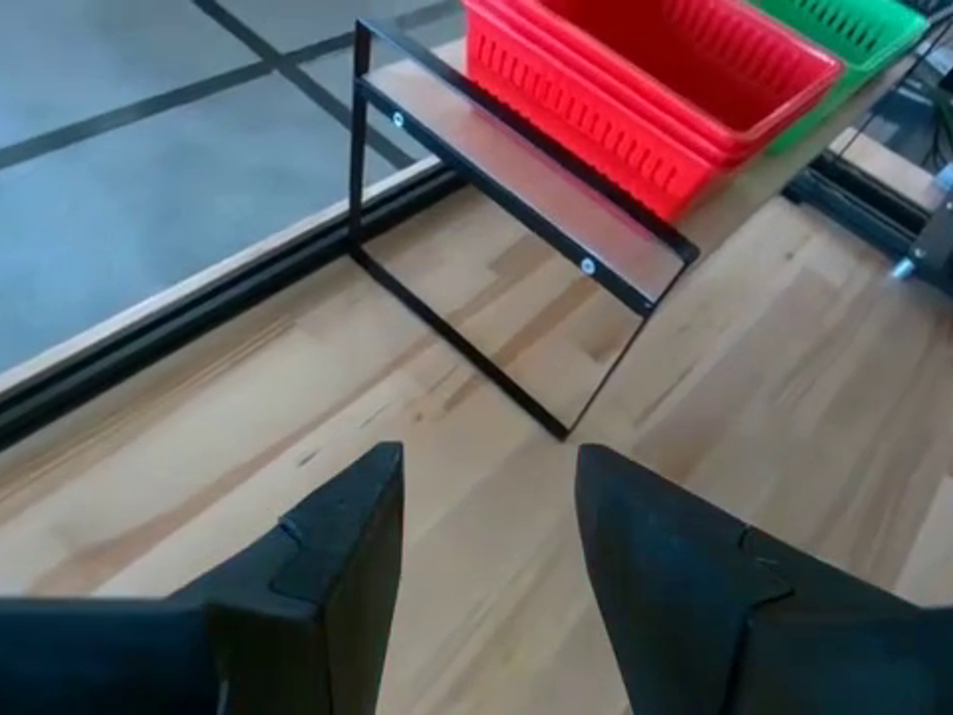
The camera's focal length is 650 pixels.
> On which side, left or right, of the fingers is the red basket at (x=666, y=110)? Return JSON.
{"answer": "right"}
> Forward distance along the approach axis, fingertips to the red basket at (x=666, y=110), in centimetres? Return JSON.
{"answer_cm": 18.9}
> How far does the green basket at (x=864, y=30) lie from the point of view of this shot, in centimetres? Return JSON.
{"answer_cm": 39.5}
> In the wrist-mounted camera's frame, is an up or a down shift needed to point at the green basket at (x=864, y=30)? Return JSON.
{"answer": "up"}
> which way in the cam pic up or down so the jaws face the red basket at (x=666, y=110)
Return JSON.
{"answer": "up"}
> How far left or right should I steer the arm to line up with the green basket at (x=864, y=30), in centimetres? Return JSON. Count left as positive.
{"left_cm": -25.1}
